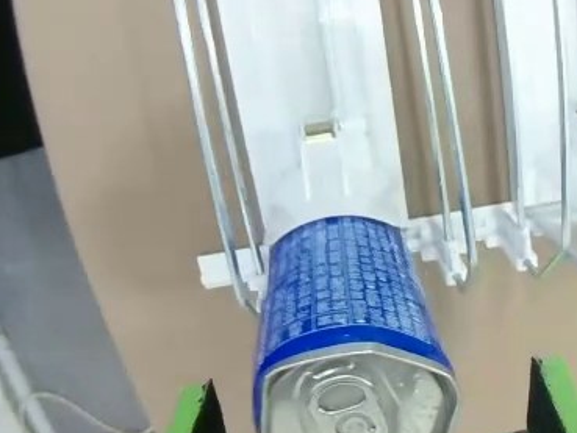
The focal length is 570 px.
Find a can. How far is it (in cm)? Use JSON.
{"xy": [355, 391], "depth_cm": 12.5}
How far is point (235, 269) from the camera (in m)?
0.258
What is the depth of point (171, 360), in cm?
28.5
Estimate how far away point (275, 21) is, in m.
0.222
